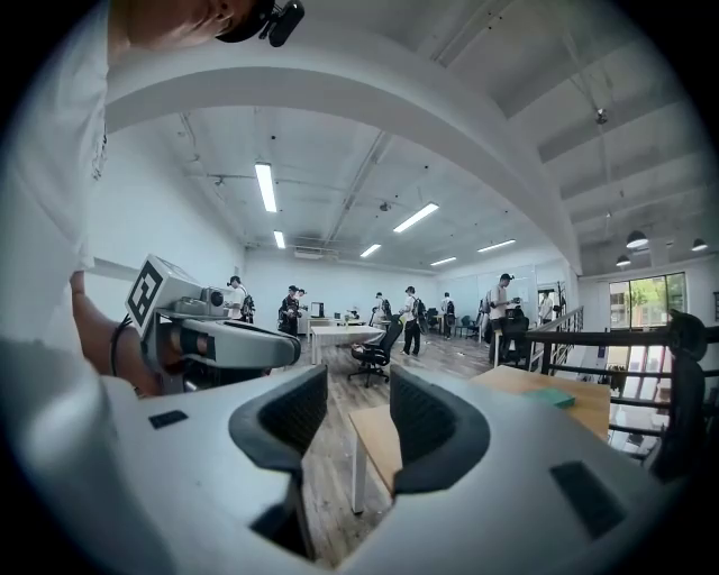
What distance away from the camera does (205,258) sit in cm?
274.0

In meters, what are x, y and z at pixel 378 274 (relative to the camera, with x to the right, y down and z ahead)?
(0.670, -0.352, 6.102)

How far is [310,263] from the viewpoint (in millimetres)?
5601

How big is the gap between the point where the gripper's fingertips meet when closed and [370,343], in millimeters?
2852

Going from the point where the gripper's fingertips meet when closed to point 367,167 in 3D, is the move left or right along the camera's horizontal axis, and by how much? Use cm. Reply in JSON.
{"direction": "right", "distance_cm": 14.3}

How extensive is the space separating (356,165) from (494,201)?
342.5 cm

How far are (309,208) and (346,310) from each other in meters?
3.40

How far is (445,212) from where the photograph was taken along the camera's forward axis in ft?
12.88

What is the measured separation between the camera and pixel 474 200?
3.31 metres

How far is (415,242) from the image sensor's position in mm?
5735

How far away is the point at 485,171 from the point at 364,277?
16.861 ft

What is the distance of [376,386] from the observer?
2.24 m

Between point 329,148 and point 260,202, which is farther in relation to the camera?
point 260,202

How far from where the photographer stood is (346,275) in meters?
5.82

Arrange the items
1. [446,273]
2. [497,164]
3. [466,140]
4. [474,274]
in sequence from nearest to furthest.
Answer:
[466,140] → [497,164] → [474,274] → [446,273]

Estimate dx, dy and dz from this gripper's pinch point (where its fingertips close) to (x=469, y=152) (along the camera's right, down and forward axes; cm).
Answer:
(69.0, -88.0, 67.8)

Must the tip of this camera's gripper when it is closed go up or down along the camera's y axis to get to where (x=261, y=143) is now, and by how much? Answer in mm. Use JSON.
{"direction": "up", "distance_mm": 2064}

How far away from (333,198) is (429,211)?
6.506 ft

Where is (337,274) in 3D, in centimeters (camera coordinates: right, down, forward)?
(-75.7, -33.3, 575.4)

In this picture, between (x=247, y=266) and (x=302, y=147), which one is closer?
(x=302, y=147)

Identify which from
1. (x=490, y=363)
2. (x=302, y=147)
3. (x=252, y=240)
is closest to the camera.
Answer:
(x=302, y=147)

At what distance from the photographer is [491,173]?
908mm

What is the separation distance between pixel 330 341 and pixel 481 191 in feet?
14.17

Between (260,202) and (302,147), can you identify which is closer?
(302,147)

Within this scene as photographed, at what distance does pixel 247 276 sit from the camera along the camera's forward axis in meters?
4.99

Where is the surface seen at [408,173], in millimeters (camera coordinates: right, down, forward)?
(891, -2026, 2706)

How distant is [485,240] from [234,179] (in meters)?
7.36
